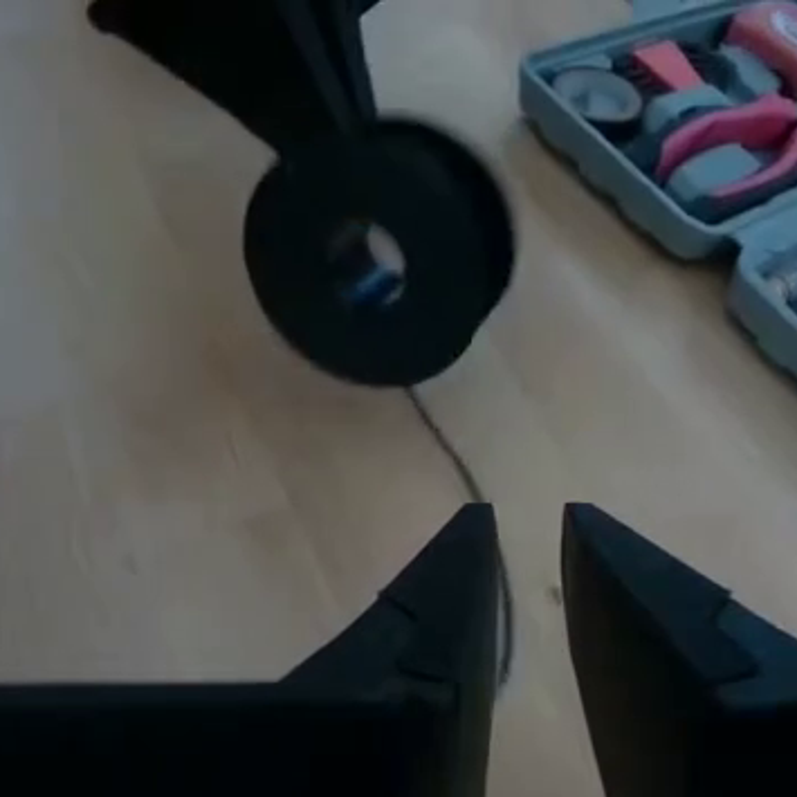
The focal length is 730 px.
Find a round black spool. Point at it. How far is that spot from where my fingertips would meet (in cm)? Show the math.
Where the fingertips would meet: at (532, 534), depth ≈ 10.9 cm
Round black spool: at (376, 221), depth ≈ 18.7 cm
Ahead = object depth − fingertip depth = 18.7 − 10.9 = 7.8 cm
Right of the fingertips ≈ -3.2 cm
Down from the fingertips ≈ -6.7 cm
Total distance = √(ahead² + right² + down²) = √(7.8² + (-3.2)² + (-6.7)²) = 10.8 cm
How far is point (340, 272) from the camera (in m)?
0.197
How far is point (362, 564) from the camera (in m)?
0.209
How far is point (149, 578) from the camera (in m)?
0.196
